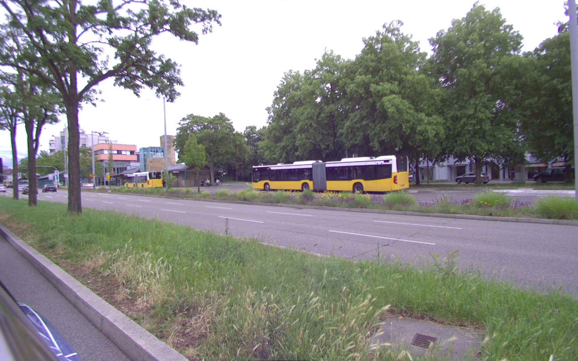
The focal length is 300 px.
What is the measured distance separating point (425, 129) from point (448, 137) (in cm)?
587

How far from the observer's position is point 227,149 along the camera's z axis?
49.8 meters

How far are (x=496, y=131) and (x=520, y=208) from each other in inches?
623

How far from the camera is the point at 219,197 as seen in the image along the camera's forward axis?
24700mm

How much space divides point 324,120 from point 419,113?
9417 mm

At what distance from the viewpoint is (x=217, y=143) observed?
52058 millimetres

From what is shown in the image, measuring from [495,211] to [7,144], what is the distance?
104 feet

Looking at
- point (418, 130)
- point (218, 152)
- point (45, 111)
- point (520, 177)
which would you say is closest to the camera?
point (45, 111)

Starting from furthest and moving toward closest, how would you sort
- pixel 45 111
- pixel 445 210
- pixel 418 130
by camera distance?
pixel 418 130, pixel 45 111, pixel 445 210

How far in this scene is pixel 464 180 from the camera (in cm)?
4271

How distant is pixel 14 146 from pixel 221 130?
90.9 feet

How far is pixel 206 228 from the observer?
9.76 m

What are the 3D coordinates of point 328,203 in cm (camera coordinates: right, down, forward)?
(252, 133, 1732)

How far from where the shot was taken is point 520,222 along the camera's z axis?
419 inches

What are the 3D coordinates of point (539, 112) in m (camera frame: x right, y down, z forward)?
(22.07, -5.62, 26.04)

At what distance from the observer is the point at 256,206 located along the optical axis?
20.2m

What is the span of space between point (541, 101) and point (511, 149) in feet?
14.0

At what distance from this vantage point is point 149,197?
33750mm

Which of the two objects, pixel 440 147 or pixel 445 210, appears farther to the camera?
pixel 440 147

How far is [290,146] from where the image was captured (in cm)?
3664

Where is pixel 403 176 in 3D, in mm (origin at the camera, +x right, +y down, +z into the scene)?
(9514, -256, 23943)

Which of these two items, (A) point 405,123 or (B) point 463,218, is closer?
(B) point 463,218

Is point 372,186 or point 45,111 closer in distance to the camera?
point 45,111
